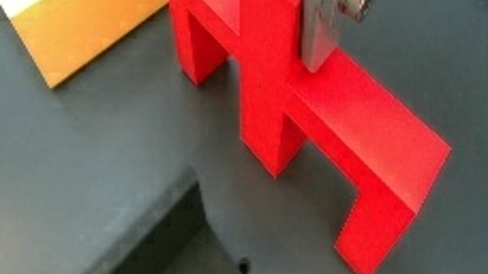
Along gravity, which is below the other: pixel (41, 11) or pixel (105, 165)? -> Pixel (105, 165).
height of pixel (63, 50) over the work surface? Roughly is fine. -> 2 cm.
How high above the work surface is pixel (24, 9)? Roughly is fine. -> 5 cm.
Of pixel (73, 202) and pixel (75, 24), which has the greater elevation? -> Pixel (75, 24).
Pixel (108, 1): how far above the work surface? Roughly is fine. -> 3 cm.
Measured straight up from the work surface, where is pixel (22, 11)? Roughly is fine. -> 5 cm.
